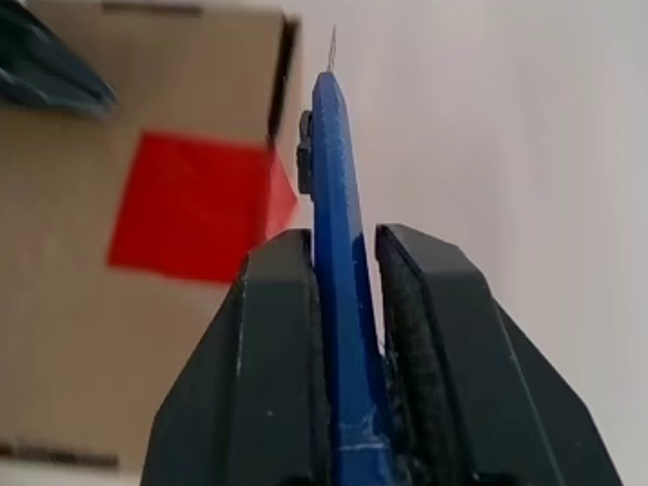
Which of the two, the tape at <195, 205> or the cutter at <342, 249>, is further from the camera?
the tape

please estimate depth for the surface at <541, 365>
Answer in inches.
2.7 in

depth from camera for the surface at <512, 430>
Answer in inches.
2.5 in

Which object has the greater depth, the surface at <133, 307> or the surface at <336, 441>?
the surface at <133, 307>

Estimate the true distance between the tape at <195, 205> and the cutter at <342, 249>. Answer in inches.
5.1 in

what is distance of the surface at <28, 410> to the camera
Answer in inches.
7.5 in

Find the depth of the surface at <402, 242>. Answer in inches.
3.4 in

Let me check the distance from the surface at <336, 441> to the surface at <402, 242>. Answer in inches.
1.1 in

